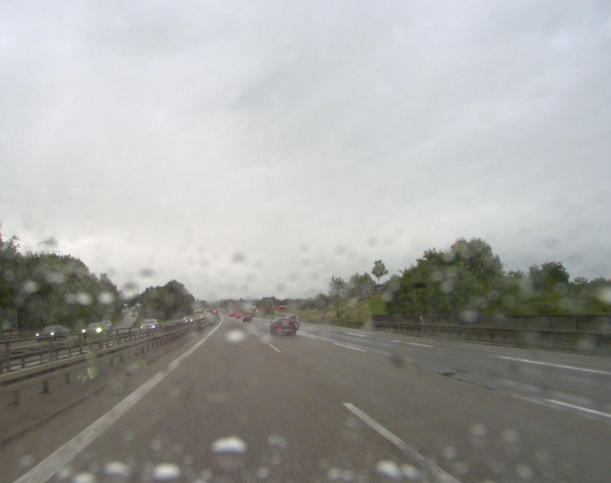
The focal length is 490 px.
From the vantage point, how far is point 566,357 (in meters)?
17.4

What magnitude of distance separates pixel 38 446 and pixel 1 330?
52393 millimetres

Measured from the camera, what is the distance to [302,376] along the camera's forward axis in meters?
12.1

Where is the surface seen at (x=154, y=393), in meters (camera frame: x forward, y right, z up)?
(9.16, -3.05, -3.00)

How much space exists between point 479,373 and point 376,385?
3915 millimetres

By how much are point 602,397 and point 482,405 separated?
263 centimetres

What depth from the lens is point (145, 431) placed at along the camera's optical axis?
6043mm

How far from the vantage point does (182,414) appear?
7.22 metres

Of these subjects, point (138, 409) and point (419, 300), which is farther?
point (419, 300)

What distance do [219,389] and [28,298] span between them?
61.9 m

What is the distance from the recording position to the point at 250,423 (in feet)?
21.9

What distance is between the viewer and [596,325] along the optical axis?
22.7 metres

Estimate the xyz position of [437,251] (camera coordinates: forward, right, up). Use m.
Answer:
(57.65, 14.12, -1.49)

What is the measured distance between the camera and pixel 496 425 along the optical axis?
273 inches

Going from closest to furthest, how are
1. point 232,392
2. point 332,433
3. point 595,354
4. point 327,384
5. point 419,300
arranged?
point 332,433
point 232,392
point 327,384
point 595,354
point 419,300

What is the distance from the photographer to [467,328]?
31.2 m

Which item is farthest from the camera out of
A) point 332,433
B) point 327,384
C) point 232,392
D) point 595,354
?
point 595,354

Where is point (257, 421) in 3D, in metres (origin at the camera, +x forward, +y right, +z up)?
(6.78, -0.70, -2.58)

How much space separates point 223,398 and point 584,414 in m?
5.74

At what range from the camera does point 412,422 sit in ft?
23.2

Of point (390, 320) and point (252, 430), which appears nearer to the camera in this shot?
point (252, 430)

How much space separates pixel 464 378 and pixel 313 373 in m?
3.58
